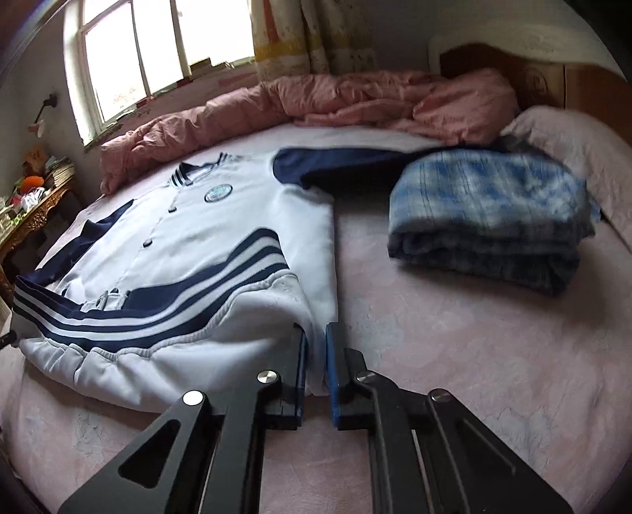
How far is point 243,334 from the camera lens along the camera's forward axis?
13.4 cm

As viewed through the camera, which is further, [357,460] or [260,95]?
[260,95]

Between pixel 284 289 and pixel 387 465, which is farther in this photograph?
pixel 284 289

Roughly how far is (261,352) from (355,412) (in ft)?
0.252

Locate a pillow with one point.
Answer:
[572, 146]

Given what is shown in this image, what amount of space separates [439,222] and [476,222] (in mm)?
30

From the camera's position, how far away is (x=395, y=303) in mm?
172

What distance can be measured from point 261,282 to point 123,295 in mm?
218

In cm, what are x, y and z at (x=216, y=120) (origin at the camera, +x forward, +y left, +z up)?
(77.5, 39.1, 57.5)

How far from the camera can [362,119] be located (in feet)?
1.965

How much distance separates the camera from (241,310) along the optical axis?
132 millimetres

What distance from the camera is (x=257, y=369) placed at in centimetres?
12.4

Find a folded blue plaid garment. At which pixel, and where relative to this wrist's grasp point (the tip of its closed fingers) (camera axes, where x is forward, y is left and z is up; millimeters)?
(486,213), offset (15, -125, 76)

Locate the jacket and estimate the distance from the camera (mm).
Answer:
[221, 221], 328 mm

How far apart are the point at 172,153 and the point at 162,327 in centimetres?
93.1

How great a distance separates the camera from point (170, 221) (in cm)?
36.3

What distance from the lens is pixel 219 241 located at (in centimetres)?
28.6

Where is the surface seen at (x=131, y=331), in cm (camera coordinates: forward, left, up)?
(16.5, 16.4, -5.8)

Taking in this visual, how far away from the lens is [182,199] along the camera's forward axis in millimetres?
428

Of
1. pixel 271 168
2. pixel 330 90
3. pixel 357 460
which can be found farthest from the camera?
pixel 330 90
